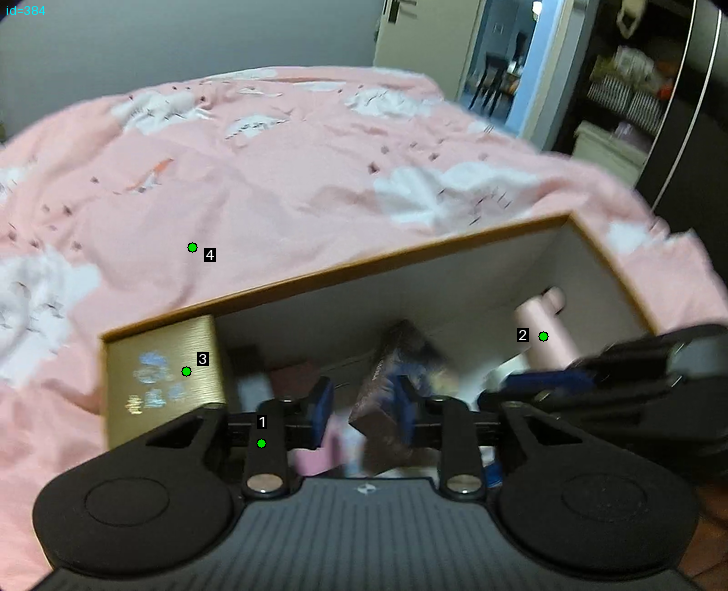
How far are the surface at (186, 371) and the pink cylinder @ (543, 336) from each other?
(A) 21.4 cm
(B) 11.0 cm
A
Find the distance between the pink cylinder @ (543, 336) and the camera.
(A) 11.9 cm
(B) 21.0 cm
B
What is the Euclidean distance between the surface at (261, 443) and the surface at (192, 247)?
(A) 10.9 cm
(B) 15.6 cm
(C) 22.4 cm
C
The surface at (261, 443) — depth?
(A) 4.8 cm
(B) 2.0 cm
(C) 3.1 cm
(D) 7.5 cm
D
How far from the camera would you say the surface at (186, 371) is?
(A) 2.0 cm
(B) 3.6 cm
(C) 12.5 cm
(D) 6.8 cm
C
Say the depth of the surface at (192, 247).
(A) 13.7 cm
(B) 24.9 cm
B
